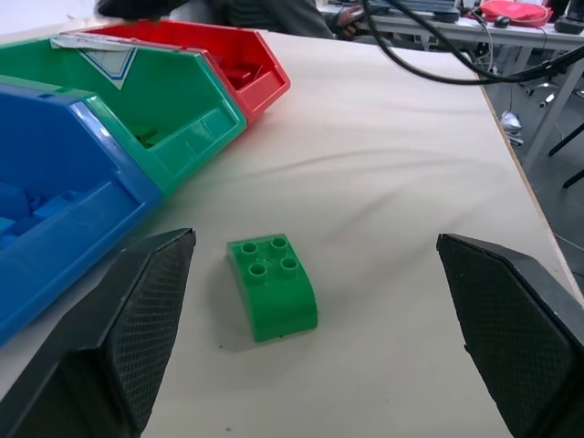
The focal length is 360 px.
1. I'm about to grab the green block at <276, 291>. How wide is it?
Around 2.9 cm, I'd say.
